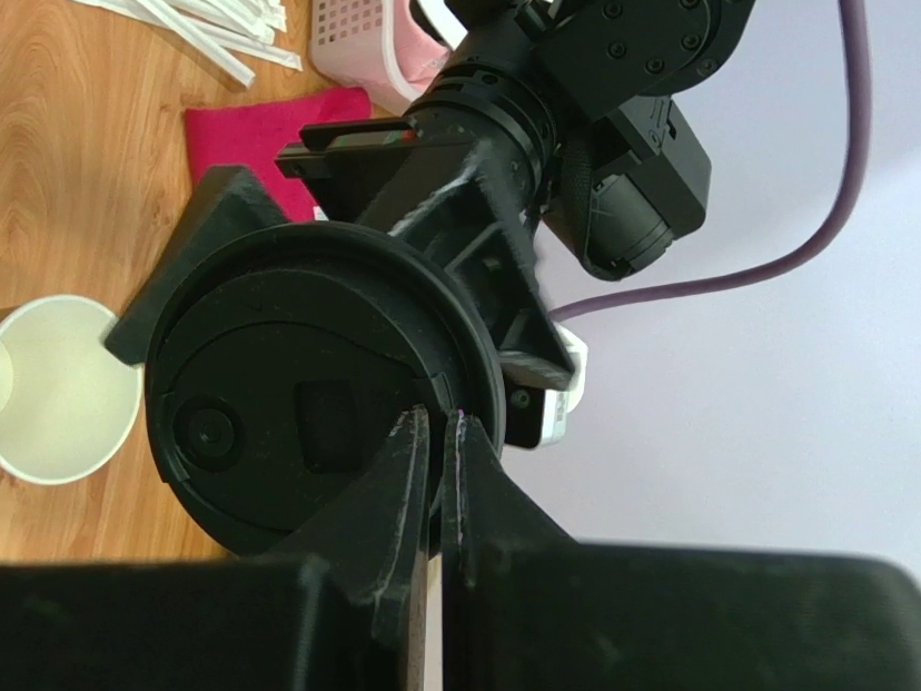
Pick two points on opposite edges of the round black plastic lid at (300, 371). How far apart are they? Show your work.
Actual span ≈ 7.8 cm
Opposite edges: (151, 441), (462, 297)
Apparent span = √((462 − 151)² + (441 − 297)²) = 343 px
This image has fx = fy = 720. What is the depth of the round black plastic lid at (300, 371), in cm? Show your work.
Depth = focal length × actual span / apparent span = 720 × 7.8 / 343 = 16.4 cm
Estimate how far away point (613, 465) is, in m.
0.755
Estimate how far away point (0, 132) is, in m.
0.394
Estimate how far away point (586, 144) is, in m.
0.288
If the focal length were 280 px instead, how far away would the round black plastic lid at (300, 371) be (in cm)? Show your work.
Depth = focal length × actual span / apparent span = 280 × 7.8 / 343 = 6.4 cm
